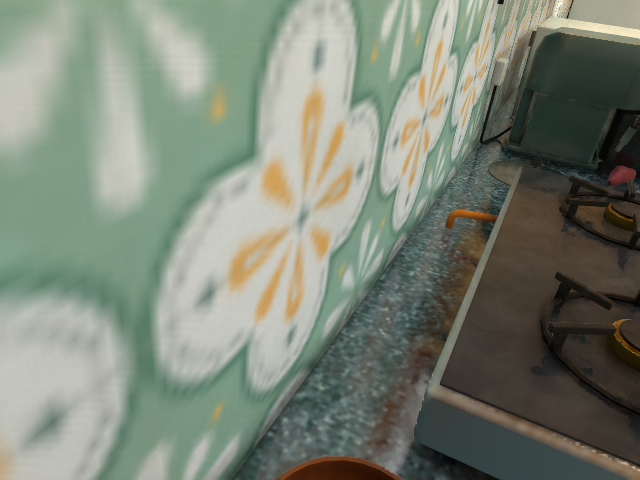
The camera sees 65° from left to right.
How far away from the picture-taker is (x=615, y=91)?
120.3cm

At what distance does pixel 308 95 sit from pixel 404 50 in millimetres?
233

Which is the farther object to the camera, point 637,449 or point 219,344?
point 637,449

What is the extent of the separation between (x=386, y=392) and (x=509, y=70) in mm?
1429

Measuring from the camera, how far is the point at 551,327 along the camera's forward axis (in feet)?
1.659

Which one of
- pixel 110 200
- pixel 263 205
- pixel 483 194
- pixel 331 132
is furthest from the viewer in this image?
pixel 483 194

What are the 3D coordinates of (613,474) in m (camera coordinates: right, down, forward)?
(0.241, 0.193, 0.417)

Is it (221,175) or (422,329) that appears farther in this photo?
(422,329)

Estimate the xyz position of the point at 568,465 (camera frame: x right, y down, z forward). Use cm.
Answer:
(21.2, 19.2, 43.2)

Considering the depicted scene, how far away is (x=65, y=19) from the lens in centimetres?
18.3

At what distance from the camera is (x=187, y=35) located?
243 millimetres

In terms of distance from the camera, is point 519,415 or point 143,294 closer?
point 143,294

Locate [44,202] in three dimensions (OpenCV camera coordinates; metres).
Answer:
(-0.108, -0.015, 0.199)

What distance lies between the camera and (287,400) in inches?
22.40

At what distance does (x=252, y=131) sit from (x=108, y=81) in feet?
0.404

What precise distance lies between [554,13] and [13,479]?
3.567 meters

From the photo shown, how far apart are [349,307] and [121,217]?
486 millimetres

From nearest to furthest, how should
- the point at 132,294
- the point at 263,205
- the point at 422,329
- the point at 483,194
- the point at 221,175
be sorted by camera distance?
the point at 132,294
the point at 221,175
the point at 263,205
the point at 422,329
the point at 483,194

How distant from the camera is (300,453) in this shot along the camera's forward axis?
0.503 metres

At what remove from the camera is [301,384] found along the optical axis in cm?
58.3

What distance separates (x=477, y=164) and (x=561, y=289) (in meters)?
0.733

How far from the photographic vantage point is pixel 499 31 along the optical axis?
1190 mm

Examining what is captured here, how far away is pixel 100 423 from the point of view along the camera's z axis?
27.4 centimetres
